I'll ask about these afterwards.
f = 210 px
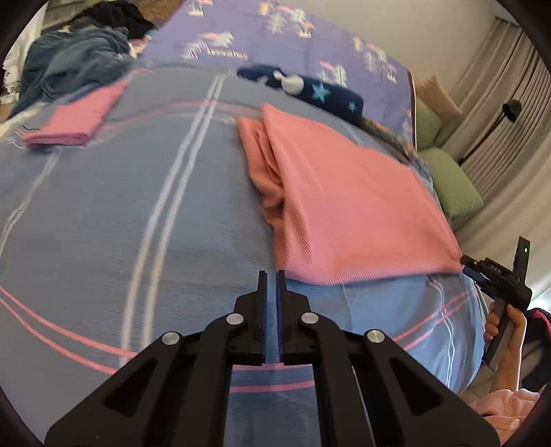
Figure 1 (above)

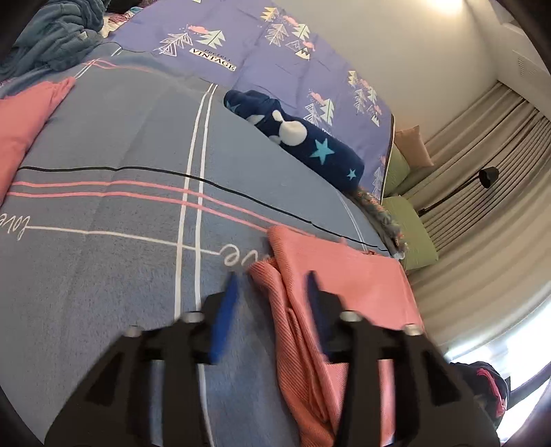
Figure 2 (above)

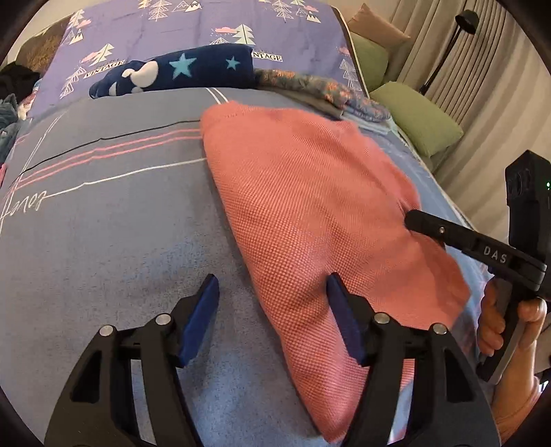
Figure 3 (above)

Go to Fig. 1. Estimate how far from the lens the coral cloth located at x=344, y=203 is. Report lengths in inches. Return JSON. {"value_in": 8.5}
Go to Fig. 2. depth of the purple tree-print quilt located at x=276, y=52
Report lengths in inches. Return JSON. {"value_in": 26.9}
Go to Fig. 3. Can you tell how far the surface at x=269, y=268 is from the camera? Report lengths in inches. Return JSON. {"value_in": 4.3}
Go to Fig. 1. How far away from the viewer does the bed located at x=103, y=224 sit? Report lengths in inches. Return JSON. {"value_in": 5.0}
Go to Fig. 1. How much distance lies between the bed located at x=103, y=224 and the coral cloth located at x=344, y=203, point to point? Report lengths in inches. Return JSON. {"value_in": 9.0}
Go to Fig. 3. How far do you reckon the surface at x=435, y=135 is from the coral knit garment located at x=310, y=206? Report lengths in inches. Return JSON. {"value_in": 39.4}
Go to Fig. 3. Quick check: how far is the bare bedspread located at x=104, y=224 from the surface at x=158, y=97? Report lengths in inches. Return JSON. {"value_in": 9.7}
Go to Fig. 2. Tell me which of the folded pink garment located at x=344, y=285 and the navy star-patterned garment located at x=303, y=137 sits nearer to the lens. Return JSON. {"value": "folded pink garment"}
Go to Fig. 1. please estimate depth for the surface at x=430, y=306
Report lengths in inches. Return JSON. {"value_in": 7.3}
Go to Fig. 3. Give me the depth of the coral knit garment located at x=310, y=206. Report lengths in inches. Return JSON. {"value_in": 5.3}
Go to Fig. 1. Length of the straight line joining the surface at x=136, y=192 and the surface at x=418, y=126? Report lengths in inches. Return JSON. {"value_in": 62.1}
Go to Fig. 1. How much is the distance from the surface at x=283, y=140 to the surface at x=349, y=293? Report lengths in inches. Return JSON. {"value_in": 6.6}
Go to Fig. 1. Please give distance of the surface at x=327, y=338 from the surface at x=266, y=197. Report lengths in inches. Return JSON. {"value_in": 5.3}
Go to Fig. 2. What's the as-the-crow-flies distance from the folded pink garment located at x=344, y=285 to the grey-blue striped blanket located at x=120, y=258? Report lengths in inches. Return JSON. {"value_in": 8.3}
